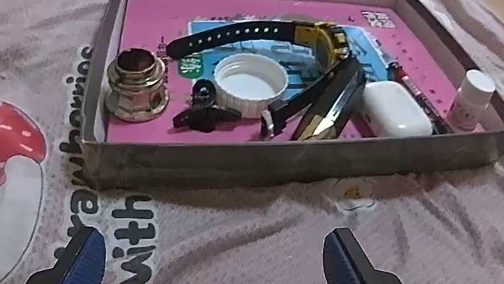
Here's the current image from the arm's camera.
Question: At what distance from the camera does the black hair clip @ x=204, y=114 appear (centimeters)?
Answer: 24.8 centimeters

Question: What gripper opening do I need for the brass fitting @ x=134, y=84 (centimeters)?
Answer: 3.7 centimeters

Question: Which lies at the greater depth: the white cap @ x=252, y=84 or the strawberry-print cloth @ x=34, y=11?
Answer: the strawberry-print cloth

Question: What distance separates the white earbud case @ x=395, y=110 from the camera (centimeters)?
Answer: 24.6 centimeters

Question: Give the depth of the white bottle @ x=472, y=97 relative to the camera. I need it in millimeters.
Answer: 239 millimeters

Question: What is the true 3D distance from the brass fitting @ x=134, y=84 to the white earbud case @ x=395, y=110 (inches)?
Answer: 6.8 inches

